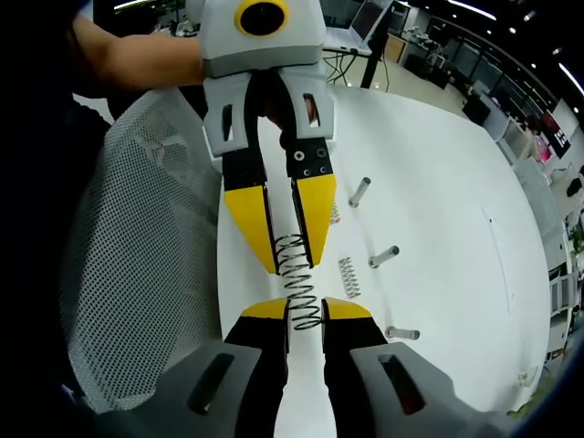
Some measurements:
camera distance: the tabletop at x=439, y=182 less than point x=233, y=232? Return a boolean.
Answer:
False
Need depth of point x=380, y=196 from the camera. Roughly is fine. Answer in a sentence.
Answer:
Along the camera's viewing axis, point x=380, y=196 is 29 centimeters out.
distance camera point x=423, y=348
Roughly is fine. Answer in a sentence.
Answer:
The range from the camera to point x=423, y=348 is 18 centimeters.
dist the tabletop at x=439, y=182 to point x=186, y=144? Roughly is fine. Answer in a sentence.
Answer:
A string stretched from the tabletop at x=439, y=182 to point x=186, y=144 would measure 48 centimeters.
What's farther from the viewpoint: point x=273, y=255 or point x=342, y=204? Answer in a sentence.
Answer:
From the camera's viewpoint, the farther of point x=273, y=255 and point x=342, y=204 is point x=342, y=204.
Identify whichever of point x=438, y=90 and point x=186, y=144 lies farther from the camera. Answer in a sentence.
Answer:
Ranking point x=438, y=90 and point x=186, y=144 by depth, the farther comes out as point x=438, y=90.
